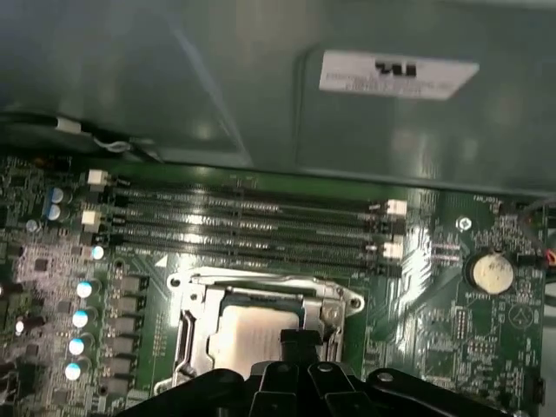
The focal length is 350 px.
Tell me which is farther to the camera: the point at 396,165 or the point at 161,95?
the point at 396,165

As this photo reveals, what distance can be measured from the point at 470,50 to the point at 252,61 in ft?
0.139

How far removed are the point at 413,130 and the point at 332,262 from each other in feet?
0.299

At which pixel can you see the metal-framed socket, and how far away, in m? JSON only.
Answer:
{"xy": [187, 326], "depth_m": 0.177}

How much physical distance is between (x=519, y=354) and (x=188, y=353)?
0.170m

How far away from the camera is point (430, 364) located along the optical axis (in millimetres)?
176

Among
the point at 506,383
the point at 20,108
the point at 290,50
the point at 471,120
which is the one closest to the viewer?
the point at 290,50

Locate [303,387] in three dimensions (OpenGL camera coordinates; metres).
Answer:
(0.009, -0.058, -0.114)

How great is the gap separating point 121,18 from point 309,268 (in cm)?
14.0

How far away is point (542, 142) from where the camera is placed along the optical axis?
4.04 inches

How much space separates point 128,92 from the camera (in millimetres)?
104

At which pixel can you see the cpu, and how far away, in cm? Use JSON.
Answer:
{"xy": [253, 334], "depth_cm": 17.2}

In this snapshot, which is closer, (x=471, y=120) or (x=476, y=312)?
(x=471, y=120)

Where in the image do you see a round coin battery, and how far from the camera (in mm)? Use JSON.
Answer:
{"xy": [491, 272], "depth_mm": 173}

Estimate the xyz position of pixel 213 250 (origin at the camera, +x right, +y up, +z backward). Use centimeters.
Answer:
(-3.4, -2.0, -18.3)

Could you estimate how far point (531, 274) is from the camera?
0.178 metres

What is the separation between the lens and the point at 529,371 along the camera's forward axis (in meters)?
0.175

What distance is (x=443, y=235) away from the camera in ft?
0.593

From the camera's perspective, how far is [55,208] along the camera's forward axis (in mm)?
180

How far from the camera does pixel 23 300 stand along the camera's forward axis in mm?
186
